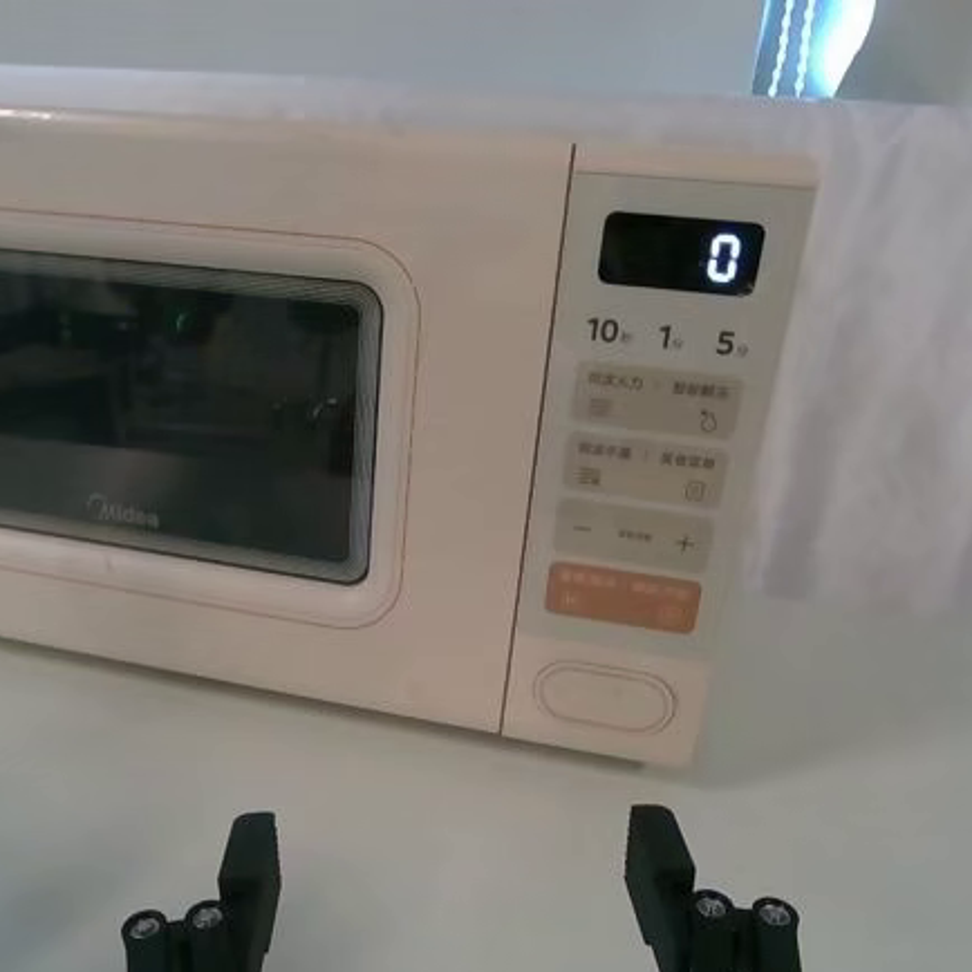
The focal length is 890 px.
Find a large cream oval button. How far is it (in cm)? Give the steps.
Location: (619, 699)
Opposite edges: (536, 684), (673, 709)
Span in pixels = √((673 − 536)² + (709 − 684)²) = 139 px
Physical span ≈ 5.6 cm
Distance from the camera = focal length × physical span ÷ span in pixels = 890 × 5.6 ÷ 139 = 35.9 cm
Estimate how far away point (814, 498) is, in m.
0.62
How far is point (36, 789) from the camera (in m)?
0.35
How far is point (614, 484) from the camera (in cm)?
33.3
